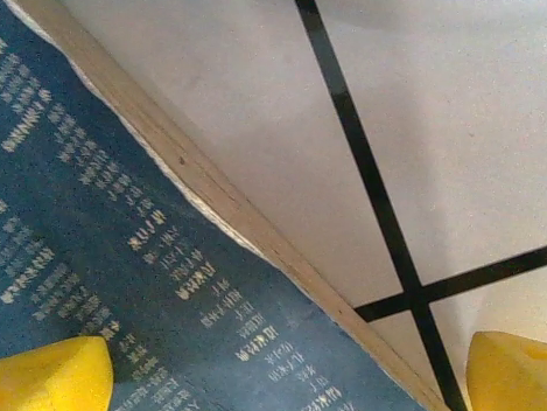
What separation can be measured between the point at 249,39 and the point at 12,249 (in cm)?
6.7

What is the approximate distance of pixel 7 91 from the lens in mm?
93

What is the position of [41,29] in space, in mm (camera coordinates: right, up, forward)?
(-43, 33, 85)

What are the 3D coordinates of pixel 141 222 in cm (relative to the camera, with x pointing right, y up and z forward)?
(-2.7, -0.3, 9.4)

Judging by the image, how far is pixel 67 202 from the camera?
0.312 feet

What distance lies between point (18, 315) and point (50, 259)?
15mm

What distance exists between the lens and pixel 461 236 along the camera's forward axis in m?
0.095

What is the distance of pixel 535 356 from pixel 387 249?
3.3 centimetres

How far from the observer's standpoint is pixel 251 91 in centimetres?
9.7

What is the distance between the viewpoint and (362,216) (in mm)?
97

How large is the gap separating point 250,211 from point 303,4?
4.4 cm

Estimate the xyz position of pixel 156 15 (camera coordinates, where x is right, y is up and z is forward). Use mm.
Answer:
(-25, 41, 97)

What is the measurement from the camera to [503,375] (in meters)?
0.079

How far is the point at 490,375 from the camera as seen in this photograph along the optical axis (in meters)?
0.083

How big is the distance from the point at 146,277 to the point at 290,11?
6.3 centimetres

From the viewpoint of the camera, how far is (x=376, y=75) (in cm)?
9.3

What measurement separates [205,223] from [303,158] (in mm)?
25

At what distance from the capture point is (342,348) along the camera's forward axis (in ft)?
0.309
